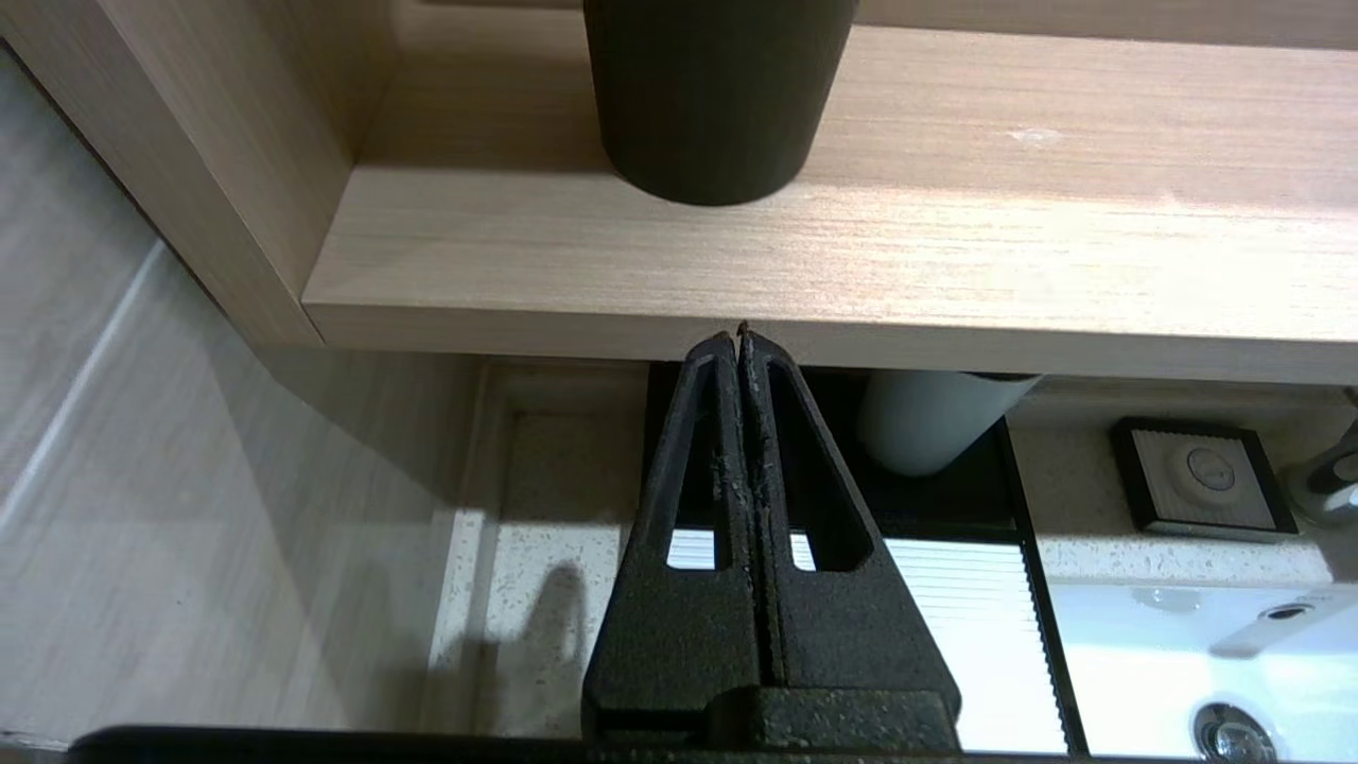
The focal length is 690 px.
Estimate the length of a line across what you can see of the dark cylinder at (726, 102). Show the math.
Actual size ≈ 6.0 cm
Endpoints: (596, 102), (824, 102)
Size in pixels = 824 - 596 = 228 px
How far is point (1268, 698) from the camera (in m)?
0.539
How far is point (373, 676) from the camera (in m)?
0.273
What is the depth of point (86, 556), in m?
0.130
